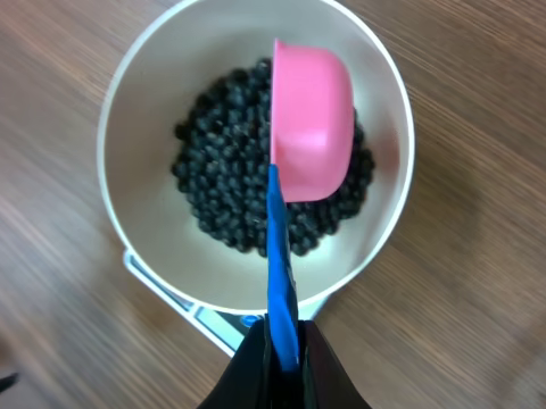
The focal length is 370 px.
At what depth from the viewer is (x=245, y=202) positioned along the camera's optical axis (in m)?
0.24

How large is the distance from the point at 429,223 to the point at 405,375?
4.47 inches

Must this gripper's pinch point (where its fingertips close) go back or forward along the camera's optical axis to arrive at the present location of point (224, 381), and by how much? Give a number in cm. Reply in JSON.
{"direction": "back", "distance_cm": 3.1}

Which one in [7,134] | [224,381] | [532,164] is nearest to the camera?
[224,381]

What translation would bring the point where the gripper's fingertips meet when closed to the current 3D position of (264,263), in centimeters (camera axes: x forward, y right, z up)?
(14.8, -0.9, -0.4)

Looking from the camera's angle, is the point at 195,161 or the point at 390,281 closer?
the point at 195,161

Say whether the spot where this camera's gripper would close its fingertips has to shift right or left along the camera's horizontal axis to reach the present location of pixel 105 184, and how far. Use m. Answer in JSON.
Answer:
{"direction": "left", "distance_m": 0.097}

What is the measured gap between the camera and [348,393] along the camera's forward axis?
0.06 metres

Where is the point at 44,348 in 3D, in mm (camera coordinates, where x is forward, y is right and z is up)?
(359, -218, -138)

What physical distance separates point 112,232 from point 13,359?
0.577ft

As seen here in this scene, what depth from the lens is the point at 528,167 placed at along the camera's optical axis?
239 millimetres

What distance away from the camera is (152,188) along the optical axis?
23.8cm

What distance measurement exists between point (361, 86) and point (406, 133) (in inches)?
1.92

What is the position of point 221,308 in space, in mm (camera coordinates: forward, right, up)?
(191, -26, -54)

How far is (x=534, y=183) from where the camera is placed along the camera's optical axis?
23.8 centimetres

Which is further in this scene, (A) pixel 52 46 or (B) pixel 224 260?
(A) pixel 52 46

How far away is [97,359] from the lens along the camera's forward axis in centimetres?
34.2

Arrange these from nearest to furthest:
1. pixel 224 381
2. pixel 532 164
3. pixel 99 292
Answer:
pixel 224 381 → pixel 532 164 → pixel 99 292

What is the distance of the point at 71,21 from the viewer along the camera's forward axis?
0.34 metres

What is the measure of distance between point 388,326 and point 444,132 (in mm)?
146

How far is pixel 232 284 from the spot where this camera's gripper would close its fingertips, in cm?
12.4

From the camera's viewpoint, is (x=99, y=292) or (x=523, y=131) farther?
(x=99, y=292)

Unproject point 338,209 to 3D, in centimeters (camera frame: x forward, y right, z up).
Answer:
(22.7, 4.1, -0.3)

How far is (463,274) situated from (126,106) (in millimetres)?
245

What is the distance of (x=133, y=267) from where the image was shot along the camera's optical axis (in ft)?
1.01

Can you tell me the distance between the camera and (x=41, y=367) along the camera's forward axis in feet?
1.19

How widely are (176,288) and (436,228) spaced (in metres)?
0.18
